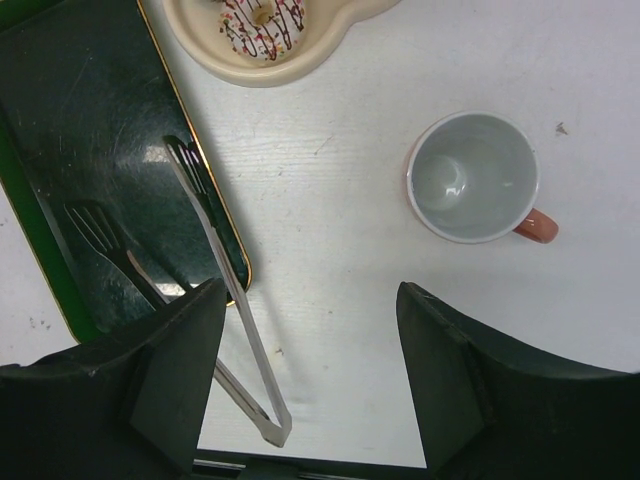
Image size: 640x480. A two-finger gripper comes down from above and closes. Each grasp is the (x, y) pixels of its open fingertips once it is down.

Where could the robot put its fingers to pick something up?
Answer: [[93, 253], [149, 242]]

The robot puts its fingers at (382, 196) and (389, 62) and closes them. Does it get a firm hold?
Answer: No

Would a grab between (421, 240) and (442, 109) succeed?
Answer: Yes

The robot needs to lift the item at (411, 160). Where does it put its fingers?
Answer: [[439, 242], [443, 115]]

